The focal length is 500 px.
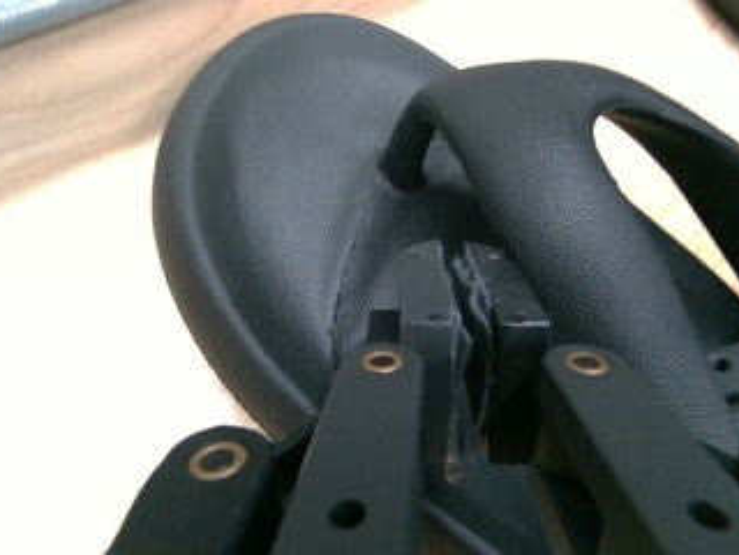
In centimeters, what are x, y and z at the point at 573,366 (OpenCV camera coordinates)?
(2.9, 1.2, 6.8)

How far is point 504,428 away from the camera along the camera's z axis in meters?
0.080

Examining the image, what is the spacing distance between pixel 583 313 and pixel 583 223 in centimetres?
1.8

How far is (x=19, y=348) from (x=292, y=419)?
6.6cm

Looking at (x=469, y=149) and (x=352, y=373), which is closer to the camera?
(x=352, y=373)

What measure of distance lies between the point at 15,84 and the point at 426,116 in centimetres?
11.1

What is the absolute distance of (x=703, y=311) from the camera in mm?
117

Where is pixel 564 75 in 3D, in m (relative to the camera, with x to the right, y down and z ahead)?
(0.041, -0.042, 0.102)

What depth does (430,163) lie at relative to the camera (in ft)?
0.434

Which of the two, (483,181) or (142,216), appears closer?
(483,181)

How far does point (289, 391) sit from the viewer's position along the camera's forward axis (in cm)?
9.6

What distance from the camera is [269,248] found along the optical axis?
107 millimetres

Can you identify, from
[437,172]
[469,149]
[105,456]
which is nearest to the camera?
[469,149]

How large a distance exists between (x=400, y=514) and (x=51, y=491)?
0.094m

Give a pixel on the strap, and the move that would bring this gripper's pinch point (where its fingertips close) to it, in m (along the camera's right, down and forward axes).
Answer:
[557, 218], offset (0.017, -0.013, -0.021)

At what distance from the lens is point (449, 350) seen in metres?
0.076

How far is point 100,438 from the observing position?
11.3 cm

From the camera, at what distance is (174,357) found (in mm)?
122
